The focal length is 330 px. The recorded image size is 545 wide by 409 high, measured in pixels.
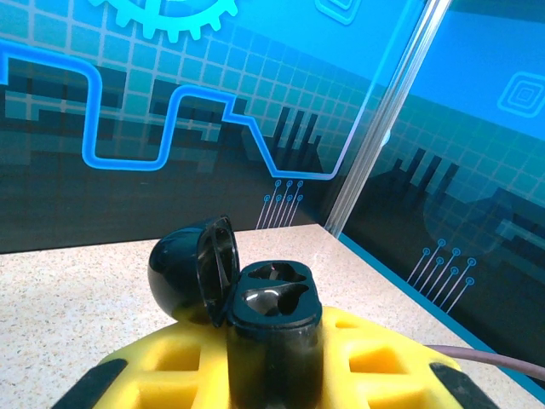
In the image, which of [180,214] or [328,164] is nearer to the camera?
[180,214]

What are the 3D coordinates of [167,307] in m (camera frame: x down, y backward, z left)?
(0.023, -0.072, 0.023)

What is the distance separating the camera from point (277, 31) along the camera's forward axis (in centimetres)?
57.4

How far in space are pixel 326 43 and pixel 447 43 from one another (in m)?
0.31

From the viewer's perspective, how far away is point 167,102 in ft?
1.71

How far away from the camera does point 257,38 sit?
55.9 centimetres

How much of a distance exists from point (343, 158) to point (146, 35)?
56.1 cm

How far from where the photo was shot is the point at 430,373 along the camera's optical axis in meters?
0.06

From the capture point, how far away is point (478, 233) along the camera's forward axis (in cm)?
70.9

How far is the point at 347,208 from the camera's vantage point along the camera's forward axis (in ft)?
3.08

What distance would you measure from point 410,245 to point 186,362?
839 mm

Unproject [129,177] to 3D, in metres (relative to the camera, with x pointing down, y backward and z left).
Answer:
(-0.043, -0.545, 0.236)

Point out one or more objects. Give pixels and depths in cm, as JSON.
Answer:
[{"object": "black charging case", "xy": [272, 327], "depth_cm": 6.1}]

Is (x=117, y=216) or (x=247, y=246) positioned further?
(x=247, y=246)

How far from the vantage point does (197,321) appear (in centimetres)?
7.0

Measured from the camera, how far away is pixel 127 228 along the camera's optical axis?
0.59 m

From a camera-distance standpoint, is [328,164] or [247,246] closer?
[247,246]

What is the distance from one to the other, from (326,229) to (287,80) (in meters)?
0.48
